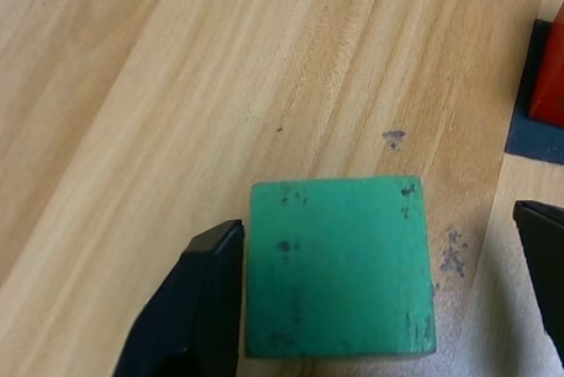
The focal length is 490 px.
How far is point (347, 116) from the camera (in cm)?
16.7
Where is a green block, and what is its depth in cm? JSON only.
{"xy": [342, 267], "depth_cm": 11.3}
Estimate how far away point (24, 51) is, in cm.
18.4
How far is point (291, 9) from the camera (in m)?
0.184
